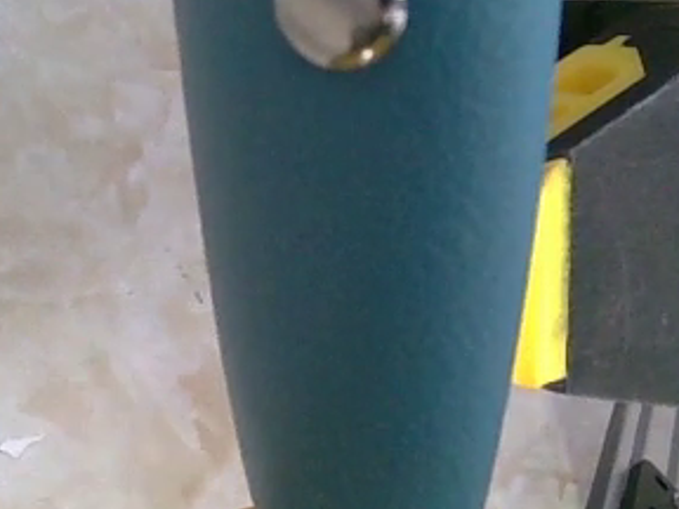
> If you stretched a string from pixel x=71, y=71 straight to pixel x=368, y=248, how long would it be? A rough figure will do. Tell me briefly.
About 41 cm, straight-line.
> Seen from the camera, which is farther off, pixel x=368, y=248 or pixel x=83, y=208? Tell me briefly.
Pixel x=83, y=208 is further.
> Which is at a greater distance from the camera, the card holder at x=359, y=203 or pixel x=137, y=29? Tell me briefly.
Pixel x=137, y=29 is the more distant one.
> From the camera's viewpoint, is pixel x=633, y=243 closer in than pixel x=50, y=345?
Yes.
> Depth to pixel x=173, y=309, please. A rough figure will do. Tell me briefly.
Roughly 38 cm from the viewpoint.
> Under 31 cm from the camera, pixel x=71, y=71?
No.
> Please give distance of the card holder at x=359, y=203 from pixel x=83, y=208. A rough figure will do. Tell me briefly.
It comes to 35 cm.
